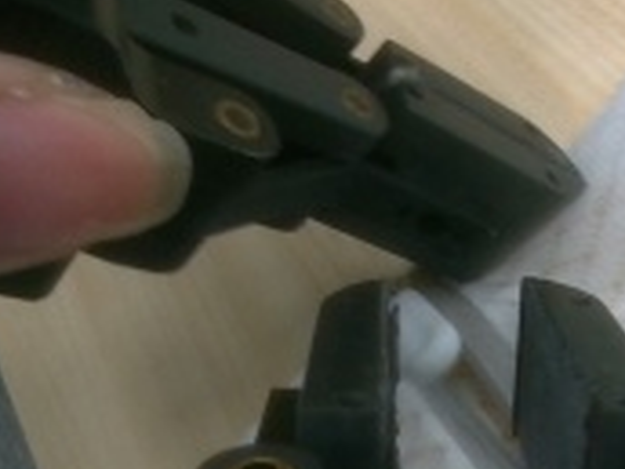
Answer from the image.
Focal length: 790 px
Input: Estimate depth: the surface at (623, 292).
Output: About 12.3 cm.
Input: Is the surface at (586, 409) more remote from the camera than the surface at (597, 147)? (yes/no)
Output: No.
Input: I'm trying to figure out how much farther back the surface at (252, 350) is than the surface at (259, 183). Any idea?
Output: About 8.6 cm.
Input: Range to the surface at (49, 416)?
Output: About 17.9 cm.
